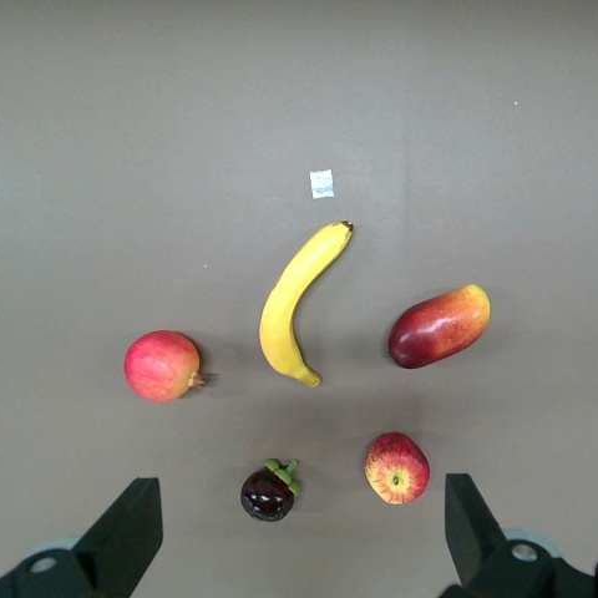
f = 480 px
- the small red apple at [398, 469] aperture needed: 6.7 cm
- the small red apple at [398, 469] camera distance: 51.1 cm
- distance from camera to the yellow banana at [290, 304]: 52.3 cm
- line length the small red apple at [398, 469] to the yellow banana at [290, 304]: 20.9 cm
